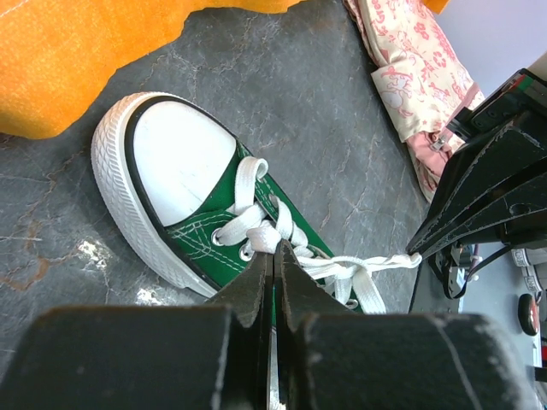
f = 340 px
Distance from camera to the point at 451,220: does it exceed 300 mm?
No.
State how much farther from the camera the point at 420,15 is than the point at 139,256. Answer in a sentence.
Along the optical axis, the point at 420,15 is offset behind the point at 139,256 by 344 mm.
camera to the point at 151,281 distance pls
Answer in a sentence.
From where the picture was taken, the point at 151,281 is about 181 mm away.
